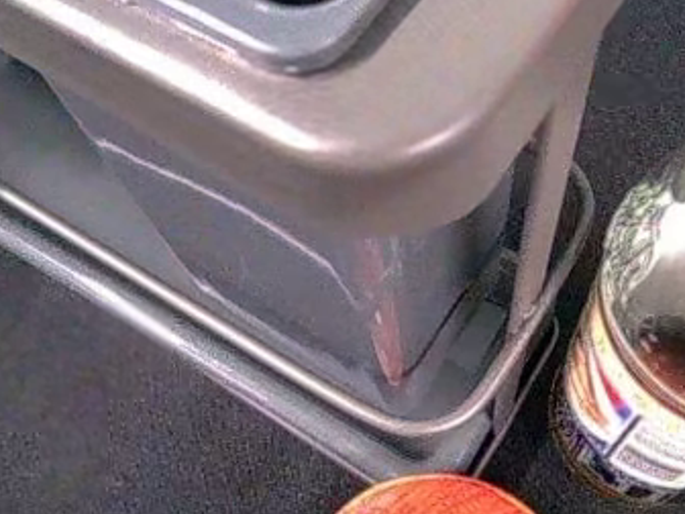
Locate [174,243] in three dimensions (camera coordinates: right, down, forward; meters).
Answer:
(-0.033, -0.003, 0.158)

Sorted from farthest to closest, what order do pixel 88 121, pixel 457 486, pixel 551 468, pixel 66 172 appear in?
pixel 66 172
pixel 551 468
pixel 457 486
pixel 88 121

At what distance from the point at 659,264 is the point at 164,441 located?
14.6 centimetres

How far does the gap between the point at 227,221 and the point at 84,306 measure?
12.9cm

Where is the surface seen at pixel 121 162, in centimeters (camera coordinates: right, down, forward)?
(-3.5, -1.5, 13.0)

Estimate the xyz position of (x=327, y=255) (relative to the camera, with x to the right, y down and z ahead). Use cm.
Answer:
(-0.2, 0.0, 10.6)

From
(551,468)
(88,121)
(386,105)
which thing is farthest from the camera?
(551,468)

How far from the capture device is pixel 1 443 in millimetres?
222

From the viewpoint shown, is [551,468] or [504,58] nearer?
[504,58]

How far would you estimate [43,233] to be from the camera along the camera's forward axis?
0.231 meters

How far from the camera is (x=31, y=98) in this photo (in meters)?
0.262

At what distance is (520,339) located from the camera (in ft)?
0.443

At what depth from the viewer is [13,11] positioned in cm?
7.3

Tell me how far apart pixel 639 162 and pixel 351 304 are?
16.0 cm

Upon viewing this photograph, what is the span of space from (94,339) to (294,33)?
0.607ft

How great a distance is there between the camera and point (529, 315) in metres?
0.135

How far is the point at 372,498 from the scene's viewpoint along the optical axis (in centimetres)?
17.6

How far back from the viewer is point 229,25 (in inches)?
2.53

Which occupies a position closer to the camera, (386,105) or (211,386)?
(386,105)

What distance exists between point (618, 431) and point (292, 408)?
8.0cm

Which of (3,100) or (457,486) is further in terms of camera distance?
(3,100)

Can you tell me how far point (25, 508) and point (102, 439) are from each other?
0.026 m

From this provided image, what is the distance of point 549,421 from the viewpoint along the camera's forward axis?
0.203 metres
